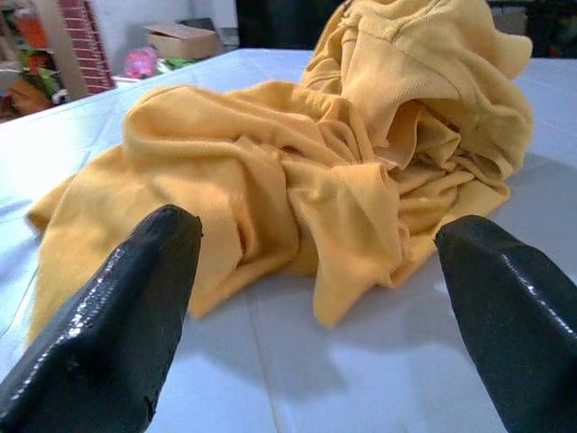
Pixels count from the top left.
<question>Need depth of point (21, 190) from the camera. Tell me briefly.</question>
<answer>The depth is 26.7 cm.</answer>
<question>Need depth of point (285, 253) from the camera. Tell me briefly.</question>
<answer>The depth is 17.0 cm.</answer>
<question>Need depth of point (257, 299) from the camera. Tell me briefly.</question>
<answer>The depth is 16.7 cm.</answer>
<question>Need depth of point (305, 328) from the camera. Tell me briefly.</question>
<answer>The depth is 15.4 cm.</answer>
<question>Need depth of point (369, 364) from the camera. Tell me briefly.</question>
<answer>The depth is 14.1 cm.</answer>
